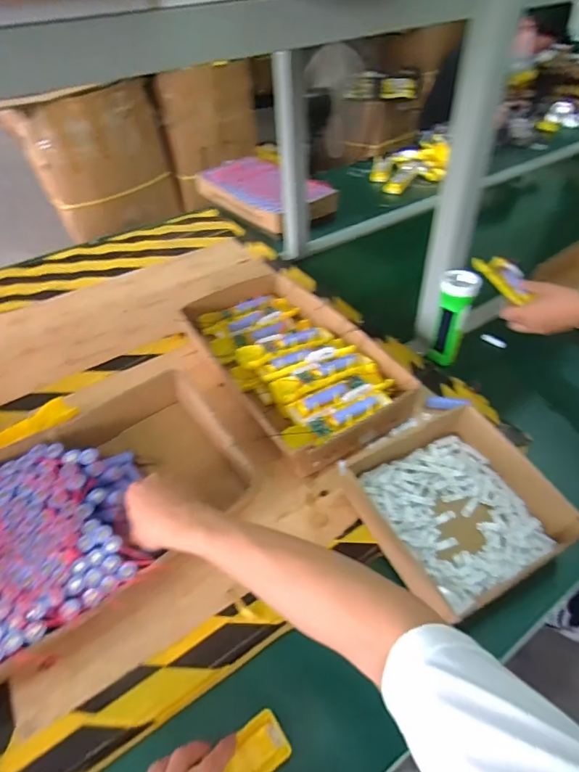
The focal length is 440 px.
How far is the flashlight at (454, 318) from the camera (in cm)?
73.8
